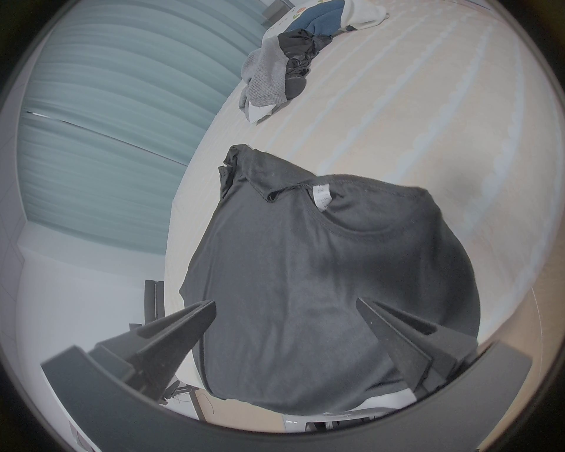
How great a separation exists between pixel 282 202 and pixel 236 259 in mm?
136

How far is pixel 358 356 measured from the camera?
10.4 centimetres

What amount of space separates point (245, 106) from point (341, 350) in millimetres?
544

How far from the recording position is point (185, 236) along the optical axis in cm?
59.5

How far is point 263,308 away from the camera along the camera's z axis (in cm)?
20.0

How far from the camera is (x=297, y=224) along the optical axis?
0.634ft

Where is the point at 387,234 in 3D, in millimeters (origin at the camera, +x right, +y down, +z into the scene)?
(92, 8, 116)

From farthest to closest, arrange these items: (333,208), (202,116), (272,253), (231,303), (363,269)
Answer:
1. (202,116)
2. (231,303)
3. (272,253)
4. (333,208)
5. (363,269)

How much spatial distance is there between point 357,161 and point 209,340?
44.5 cm

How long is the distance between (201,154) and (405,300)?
42.75 inches

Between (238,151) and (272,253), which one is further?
(238,151)

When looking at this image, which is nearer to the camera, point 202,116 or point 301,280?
point 301,280

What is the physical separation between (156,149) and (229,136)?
4.278ft

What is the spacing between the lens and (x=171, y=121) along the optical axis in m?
1.03

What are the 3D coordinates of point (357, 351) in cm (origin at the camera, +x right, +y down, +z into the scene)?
(6.9, 11.5, 10.7)

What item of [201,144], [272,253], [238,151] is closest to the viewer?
[272,253]

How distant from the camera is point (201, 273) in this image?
368mm

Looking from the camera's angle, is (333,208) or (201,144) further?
(201,144)

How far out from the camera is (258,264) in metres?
0.23

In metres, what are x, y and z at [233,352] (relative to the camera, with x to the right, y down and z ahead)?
(-0.088, 0.230, 0.223)

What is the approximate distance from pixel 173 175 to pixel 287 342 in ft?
6.09

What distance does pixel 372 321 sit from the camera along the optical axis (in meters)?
0.07

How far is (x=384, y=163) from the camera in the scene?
132 mm
